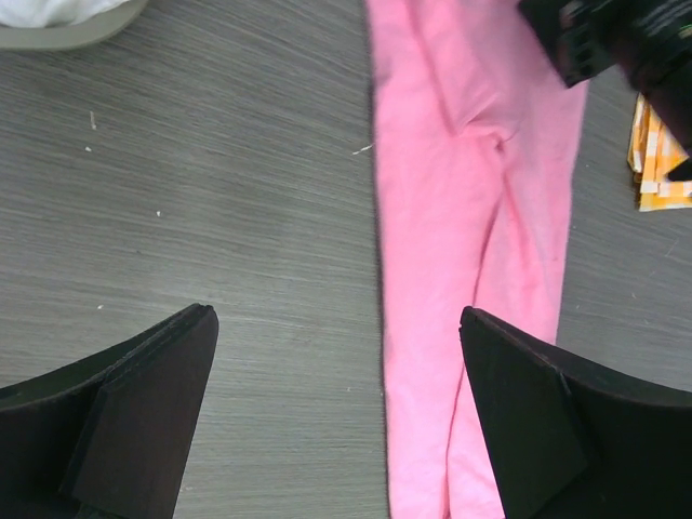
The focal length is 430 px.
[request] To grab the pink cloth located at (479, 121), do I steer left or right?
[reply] right
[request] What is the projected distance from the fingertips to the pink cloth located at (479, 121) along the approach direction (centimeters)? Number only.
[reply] 23.7
